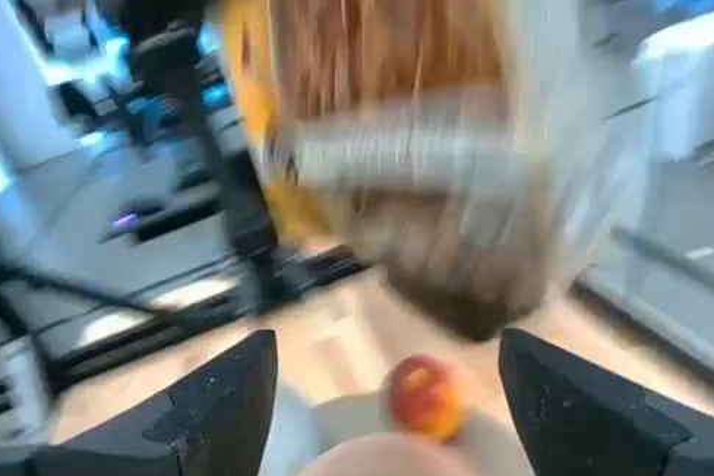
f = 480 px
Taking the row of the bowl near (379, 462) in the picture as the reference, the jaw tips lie above it.
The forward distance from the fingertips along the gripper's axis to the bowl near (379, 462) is 24.6 cm.
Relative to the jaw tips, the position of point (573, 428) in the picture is lower.
